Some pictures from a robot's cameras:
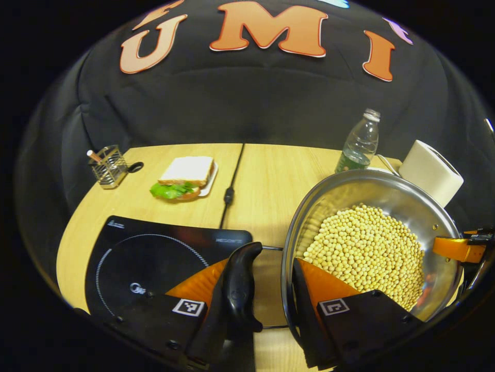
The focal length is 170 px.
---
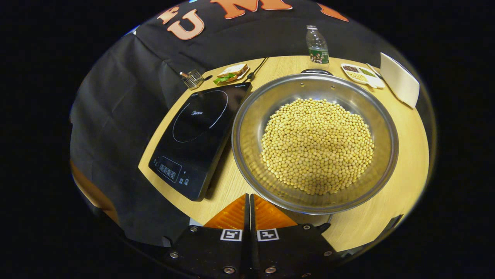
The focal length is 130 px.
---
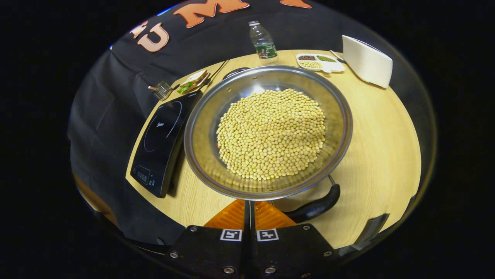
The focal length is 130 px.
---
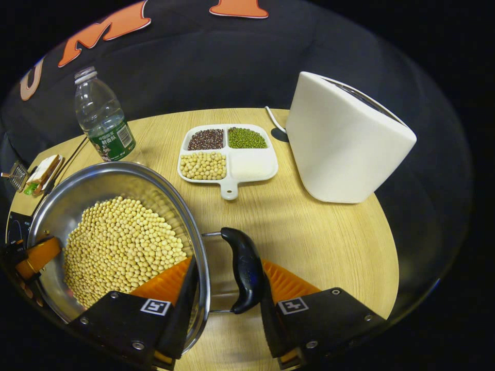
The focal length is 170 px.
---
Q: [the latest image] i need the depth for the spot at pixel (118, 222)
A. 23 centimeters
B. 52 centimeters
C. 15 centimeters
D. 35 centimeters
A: C
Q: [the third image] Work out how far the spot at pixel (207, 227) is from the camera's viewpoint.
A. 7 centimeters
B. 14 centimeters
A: A
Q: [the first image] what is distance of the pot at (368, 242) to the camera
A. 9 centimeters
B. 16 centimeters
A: B
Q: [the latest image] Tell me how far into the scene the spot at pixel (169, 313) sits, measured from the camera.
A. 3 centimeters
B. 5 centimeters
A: B
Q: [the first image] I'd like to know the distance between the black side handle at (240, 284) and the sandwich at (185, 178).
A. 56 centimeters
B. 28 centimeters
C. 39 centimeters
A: B
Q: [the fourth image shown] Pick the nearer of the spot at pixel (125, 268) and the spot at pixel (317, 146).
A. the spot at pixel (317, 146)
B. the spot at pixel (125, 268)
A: B
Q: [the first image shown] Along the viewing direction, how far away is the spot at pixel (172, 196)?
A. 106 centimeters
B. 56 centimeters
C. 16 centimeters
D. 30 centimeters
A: D
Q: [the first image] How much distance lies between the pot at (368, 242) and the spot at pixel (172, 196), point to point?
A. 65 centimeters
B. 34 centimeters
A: B
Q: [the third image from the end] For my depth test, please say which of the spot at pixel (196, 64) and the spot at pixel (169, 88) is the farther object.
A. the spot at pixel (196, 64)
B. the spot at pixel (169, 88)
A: B
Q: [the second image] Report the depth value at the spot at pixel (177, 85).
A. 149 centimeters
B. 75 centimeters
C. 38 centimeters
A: B
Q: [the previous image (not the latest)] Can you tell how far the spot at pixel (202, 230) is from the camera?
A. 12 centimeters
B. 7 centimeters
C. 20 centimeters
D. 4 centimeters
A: B
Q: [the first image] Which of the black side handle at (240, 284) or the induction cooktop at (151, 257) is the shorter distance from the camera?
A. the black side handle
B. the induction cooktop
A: A
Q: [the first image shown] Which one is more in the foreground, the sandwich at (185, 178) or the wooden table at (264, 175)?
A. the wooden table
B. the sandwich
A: B
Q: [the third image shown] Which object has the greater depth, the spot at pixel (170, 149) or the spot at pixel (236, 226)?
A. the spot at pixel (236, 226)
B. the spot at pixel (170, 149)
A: B
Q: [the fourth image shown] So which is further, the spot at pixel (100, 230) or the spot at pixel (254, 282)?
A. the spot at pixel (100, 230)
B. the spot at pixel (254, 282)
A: A
